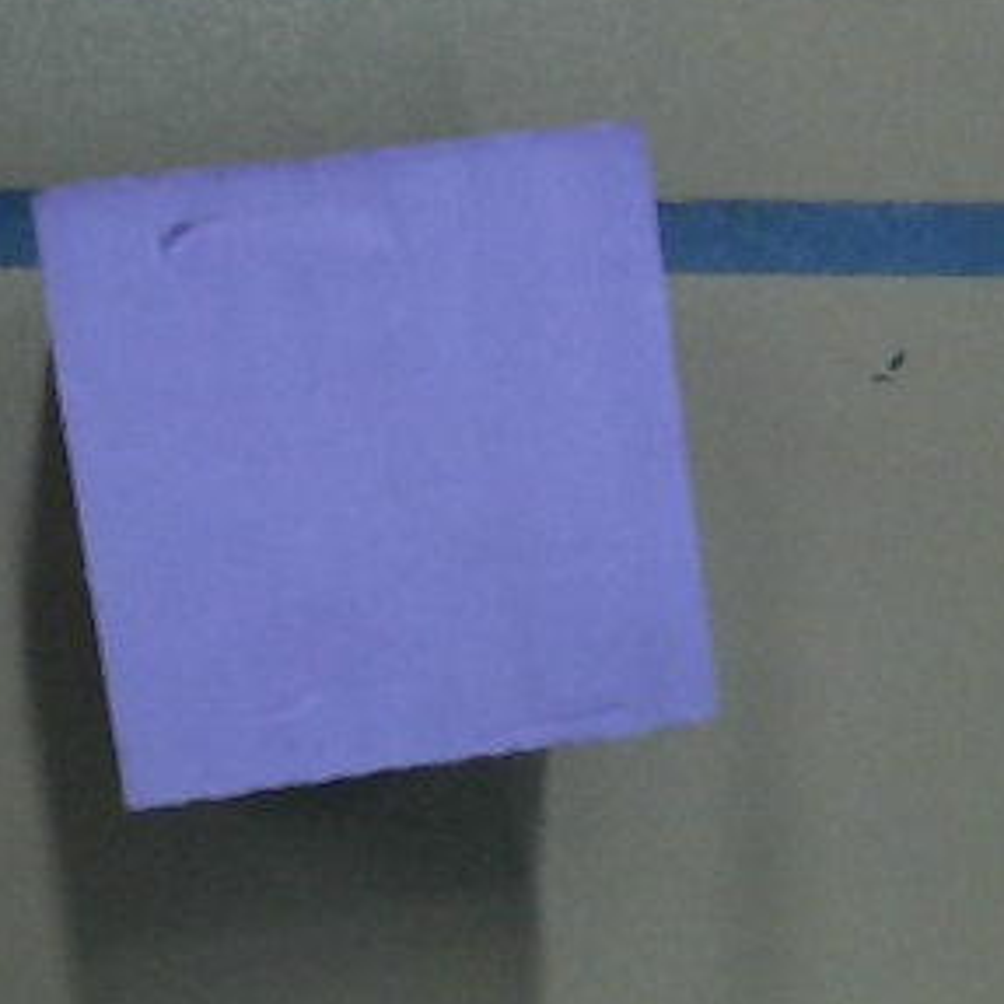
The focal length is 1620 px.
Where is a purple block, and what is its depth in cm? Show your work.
Location: (372, 386)
Opposite edges: (339, 160), (417, 764)
Apparent size = √((417 − 339)² + (764 − 160)²) = 609 px
True size ≈ 5.9 cm
Depth = focal length × true size / apparent size = 1620 × 5.9 / 609 = 15.7 cm
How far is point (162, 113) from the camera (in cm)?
21.2
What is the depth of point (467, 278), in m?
0.157
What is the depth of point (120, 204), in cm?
15.4
